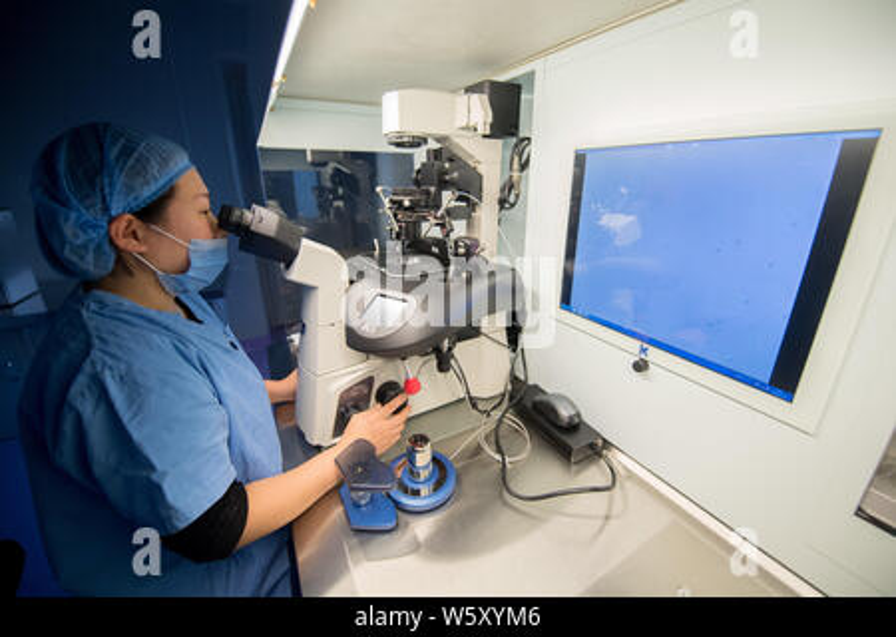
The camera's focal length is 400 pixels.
1. how wide would u say the computer monitor is
Answer in a sentence.
I'd estimate 424 millimetres.
